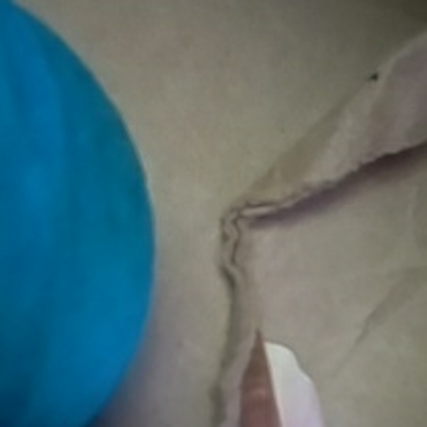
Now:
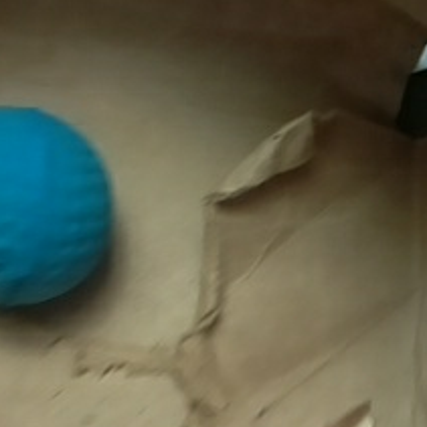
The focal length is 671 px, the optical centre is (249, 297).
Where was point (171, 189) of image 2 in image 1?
[191, 146]
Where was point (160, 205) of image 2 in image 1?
[167, 181]
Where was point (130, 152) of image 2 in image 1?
[106, 52]
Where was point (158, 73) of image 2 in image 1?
out of view
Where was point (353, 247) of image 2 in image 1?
out of view
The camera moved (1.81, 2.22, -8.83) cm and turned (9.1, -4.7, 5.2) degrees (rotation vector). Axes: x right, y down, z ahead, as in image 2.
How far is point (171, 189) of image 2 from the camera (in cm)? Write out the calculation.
In image 1: (191, 146)
Lens distortion: small
Corrected for the turn = (191, 146) rotated by (-9.1, 4.7, -5.2) degrees = (239, 259)
Parallax in y = 259 - 189 = 70 px
Pixels from centre = 259 - 297 = -38 px
Depth = (focal length * move down - pixels from centre * move ahead) / parallax = (671 * 2.22 - (-38) * (-8.83)) / 70 = (1489.62 - 335.54) / 70 = 1154.08 / 70 = 16.5 cm
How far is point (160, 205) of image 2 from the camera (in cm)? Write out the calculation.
In image 1: (167, 181)
Lens distortion: small
Corrected for the turn = (167, 181) rotated by (-9.1, 4.7, -5.2) degrees = (218, 294)
Parallax in y = 294 - 205 = 89 px
Pixels from centre = 294 - 297 = -3 px
Depth = (focal length * move down - pixels from centre * move ahead) / parallax = (671 * 2.22 - (-3) * (-8.83)) / 89 = (1489.62 - 26.49) / 89 = 1463.13 / 89 = 16.4 cm
